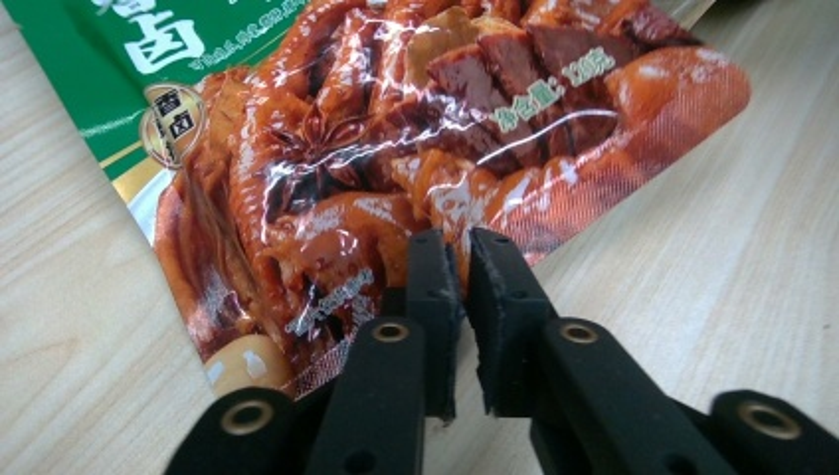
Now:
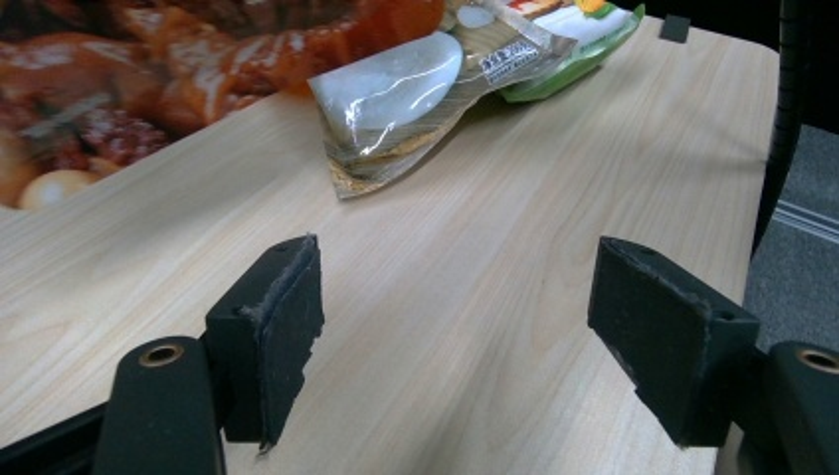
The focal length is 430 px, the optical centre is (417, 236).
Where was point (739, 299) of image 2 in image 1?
out of view
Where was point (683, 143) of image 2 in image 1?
out of view
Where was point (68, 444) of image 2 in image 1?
on the gripper
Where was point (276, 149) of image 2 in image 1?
hidden
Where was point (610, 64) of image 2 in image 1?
out of view
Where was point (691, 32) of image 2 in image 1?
out of view
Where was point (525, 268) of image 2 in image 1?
[789, 296]
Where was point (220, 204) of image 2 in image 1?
hidden
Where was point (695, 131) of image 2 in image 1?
out of view
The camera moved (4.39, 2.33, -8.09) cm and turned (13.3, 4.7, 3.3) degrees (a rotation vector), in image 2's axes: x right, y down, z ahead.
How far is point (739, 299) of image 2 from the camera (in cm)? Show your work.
Same point in image 1: out of view, so can't triangulate
Depth ≈ 19.0 cm
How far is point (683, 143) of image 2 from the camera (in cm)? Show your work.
Same point in image 1: out of view, so can't triangulate
Depth ≈ 26.3 cm
